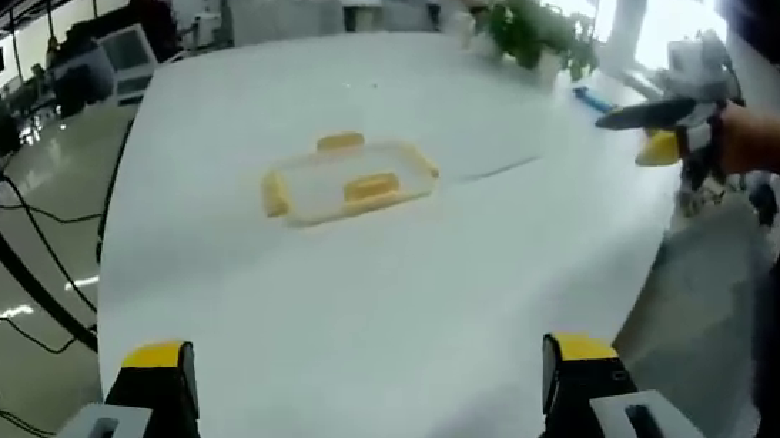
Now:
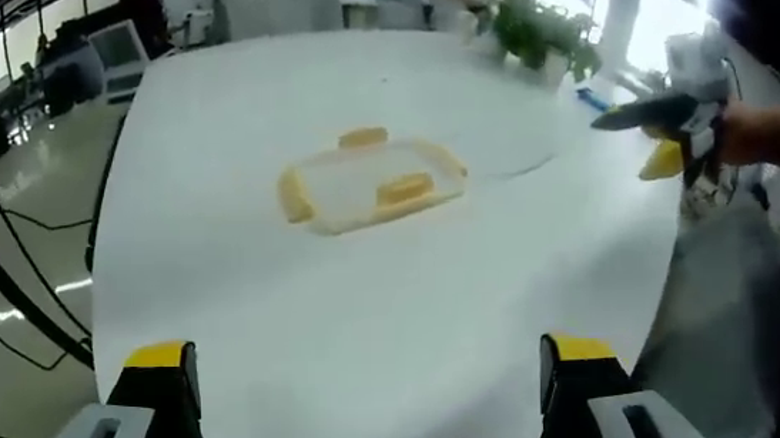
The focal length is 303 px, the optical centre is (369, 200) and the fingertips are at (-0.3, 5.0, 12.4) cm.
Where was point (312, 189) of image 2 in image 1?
[289, 189]
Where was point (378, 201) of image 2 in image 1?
[345, 198]
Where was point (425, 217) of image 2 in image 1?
[394, 214]
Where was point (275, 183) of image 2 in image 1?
[259, 183]
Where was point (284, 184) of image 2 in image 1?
[266, 185]
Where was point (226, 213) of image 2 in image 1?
[215, 209]
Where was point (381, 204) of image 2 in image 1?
[348, 200]
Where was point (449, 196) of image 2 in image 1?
[416, 195]
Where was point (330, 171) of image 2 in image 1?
[308, 173]
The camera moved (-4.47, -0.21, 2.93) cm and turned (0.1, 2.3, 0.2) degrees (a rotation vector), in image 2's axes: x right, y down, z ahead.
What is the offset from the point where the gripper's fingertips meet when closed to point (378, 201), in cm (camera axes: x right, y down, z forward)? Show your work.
In image 1: (345, 198)
Lens distortion: small
Corrected for the turn = (345, 198) rotated by (-0.1, -2.3, -0.2) degrees = (333, 199)
Shift in x = 333 - 378 = -45 px
Pixels from centre = 333 - 369 = -36 px
Depth = (focal length * move right - pixels from centre * move ahead) / shift = (303 * (-4.47) - (-36) * 2.93) / (-45) = (-1354.41 - (-105.48)) / (-45) = -1248.93 / (-45) = 27.8 cm
Right of the camera = (x - centre x) * depth / focal length = (378 - 369) * 27.8 / 303 = 0.8 cm
Down from the camera = (y - centre y) * depth / focal length = (201 - 200) * 27.8 / 303 = 0.1 cm
Offset = (right, down, depth) - fingertips = (0.8, 0.1, 27.8) - (-0.3, 5.0, 12.4) = (1.1, -4.9, 15.4) cm
Between the fingers? no
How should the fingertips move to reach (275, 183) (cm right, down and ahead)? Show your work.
In image 1: (259, 183)
Lens distortion: too large to triangulate
Depth ~ 31.4 cm
Right of the camera ~ -10.0 cm
Down from the camera ~ -1.8 cm
Offset = (right, down, depth) - fingertips = (-10.0, -1.8, 31.4) - (-0.3, 5.0, 12.4) = (-9.7, -6.8, 19.0) cm
Between the fingers? no
